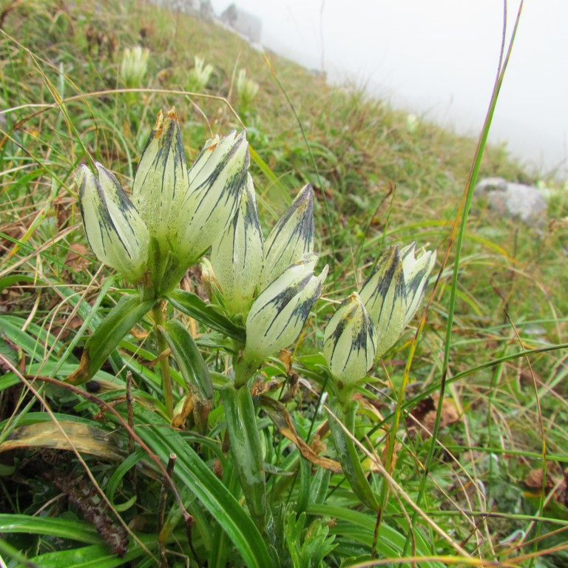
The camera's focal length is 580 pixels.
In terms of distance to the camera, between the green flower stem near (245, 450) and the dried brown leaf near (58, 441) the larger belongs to the dried brown leaf.
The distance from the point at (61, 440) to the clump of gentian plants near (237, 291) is 8.7 centimetres.
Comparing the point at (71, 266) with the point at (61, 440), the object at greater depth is the point at (71, 266).
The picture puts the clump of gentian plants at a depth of 19.7 centimetres.
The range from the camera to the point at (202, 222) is 18.5 centimetres.
